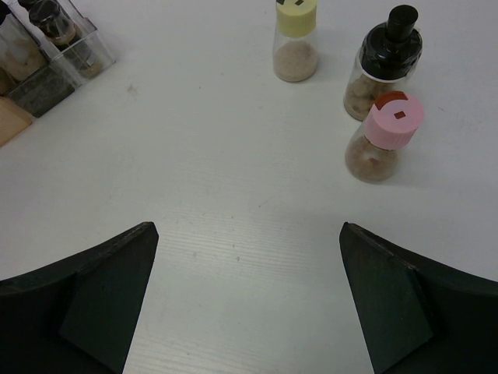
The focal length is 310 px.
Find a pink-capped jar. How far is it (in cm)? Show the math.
Pixel: (394, 117)
Opposite edges: (361, 124), (403, 146)
Span in pixels = sqrt((403 - 361)^2 + (146 - 124)^2) = 47 px
True span: about 4.4 cm
Distance = focal length * true span / span in pixels = 310 * 4.4 / 47 = 29.0 cm
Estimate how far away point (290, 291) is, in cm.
33.7
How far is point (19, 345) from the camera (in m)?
0.064
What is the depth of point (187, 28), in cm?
49.0
